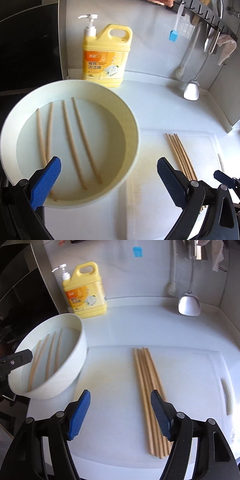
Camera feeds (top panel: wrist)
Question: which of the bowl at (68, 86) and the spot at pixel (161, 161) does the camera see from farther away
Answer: The bowl at (68, 86) is the more distant one.

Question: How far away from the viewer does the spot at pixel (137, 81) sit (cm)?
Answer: Somewhere near 48.1 cm.

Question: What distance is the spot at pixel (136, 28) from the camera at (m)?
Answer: Somewhere near 0.320 m.

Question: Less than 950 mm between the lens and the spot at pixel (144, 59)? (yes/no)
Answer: yes

